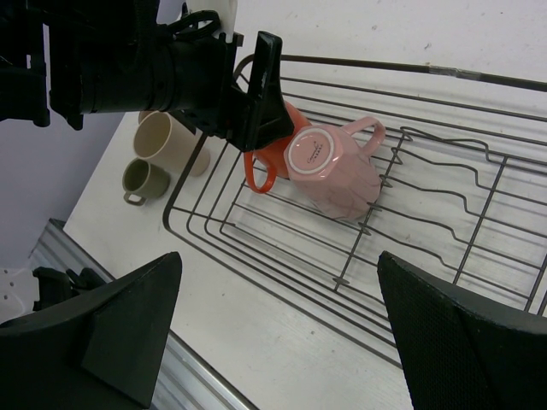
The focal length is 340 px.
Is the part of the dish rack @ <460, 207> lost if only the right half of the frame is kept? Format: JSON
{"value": "no"}
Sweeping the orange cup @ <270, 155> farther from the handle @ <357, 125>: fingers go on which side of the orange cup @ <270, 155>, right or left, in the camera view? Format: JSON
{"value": "right"}
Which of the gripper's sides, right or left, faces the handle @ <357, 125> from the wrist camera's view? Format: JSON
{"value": "right"}
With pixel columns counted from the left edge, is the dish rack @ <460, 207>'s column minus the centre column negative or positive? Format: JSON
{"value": "positive"}
